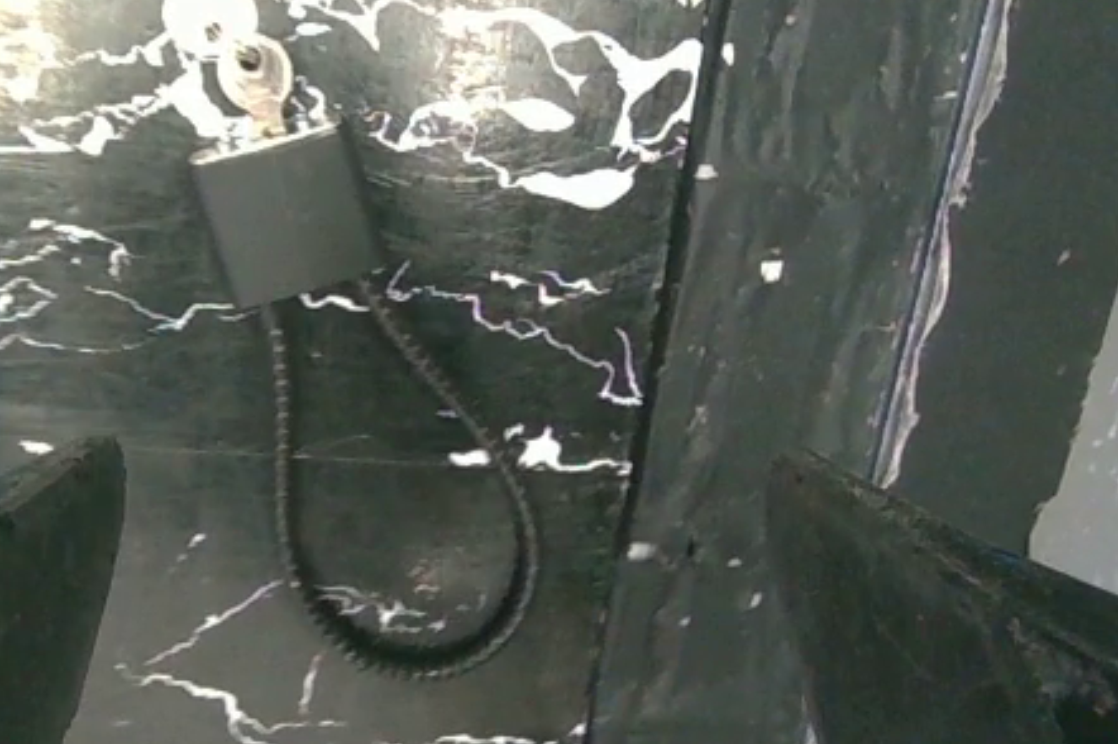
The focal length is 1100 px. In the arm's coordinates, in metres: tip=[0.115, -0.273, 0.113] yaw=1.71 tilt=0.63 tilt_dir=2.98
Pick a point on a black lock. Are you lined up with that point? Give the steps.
Black lock: pixel (284, 206)
Where the gripper would land if lowered vertically: (350, 294)
Error right in the picture ≈ -0.014 m
Error up in the picture ≈ 0.021 m
Picture right, in the arm's axes = (cos(yaw), sin(yaw)) = (cos(1.71), sin(1.71)) = (-0.139, 0.990)
Picture up, in the arm's axes = (-sin(yaw), cos(yaw)) = (-0.990, -0.139)
Move = error right * picture right + error up * picture up = -0.014 * (-0.139, 0.990) + 0.021 * (-0.990, -0.139) = (-0.019, -0.017) m
Goal = tip + move = (0.115, -0.273) + (-0.019, -0.017) = (0.096, -0.290) m
Length of the move = sqrt((-0.019)^2 + (-0.017)^2) = 0.025 m
Lined up (within 0.02 m)? 0.025 >= 0.02, so no
